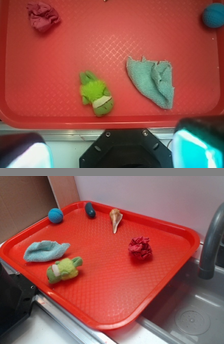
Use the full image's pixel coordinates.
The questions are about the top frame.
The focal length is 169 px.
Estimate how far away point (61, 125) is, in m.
0.268
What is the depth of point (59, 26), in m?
0.291
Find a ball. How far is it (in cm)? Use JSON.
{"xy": [214, 15], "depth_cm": 26.3}
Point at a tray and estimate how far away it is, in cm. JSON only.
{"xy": [87, 40], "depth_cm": 29.1}
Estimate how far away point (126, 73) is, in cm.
28.9
